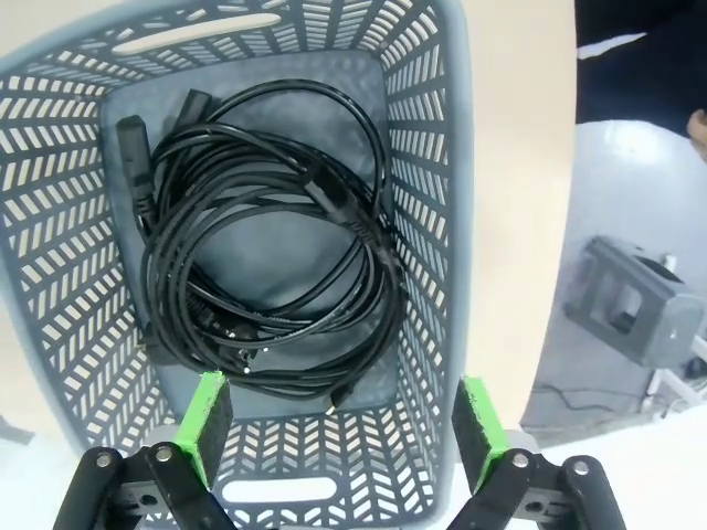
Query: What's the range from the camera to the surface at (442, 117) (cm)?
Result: 15.0
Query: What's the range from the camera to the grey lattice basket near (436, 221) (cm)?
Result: 17.8
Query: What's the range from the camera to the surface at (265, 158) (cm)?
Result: 23.4
